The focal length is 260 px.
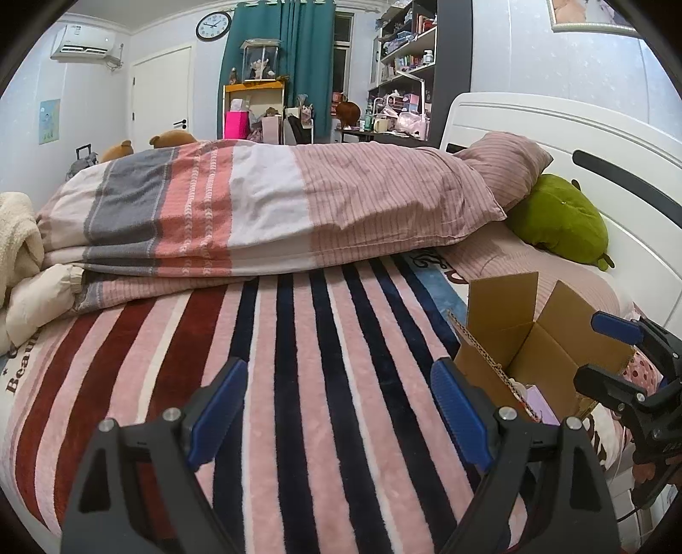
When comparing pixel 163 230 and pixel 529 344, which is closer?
pixel 529 344

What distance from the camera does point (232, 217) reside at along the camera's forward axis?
47.4 centimetres

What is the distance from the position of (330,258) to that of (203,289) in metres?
0.263

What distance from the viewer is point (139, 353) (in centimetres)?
31.7

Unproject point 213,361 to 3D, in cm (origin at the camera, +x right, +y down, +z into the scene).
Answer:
(-18.2, 10.5, 33.6)

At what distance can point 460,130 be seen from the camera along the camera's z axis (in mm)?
1085

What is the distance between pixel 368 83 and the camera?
87.14 inches

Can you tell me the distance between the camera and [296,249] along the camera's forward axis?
0.493 metres

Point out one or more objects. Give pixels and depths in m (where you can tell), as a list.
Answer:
- green plush (558, 221): 0.473 m
- pink pillow (503, 171): 0.488 m
- box (536, 341): 0.279 m
- white headboard (596, 137)
- folded striped duvet (277, 213): 0.480 m

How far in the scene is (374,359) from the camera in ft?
1.214

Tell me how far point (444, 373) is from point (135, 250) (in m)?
0.542

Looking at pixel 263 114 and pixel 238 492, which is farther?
pixel 263 114

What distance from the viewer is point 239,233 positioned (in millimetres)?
464

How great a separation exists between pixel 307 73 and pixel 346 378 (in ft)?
9.435

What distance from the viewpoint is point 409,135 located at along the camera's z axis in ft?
4.398

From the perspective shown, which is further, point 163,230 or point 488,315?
point 163,230

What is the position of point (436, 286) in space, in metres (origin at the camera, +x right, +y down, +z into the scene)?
(0.208, -0.005, 0.539)

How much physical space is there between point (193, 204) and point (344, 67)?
2.806 meters
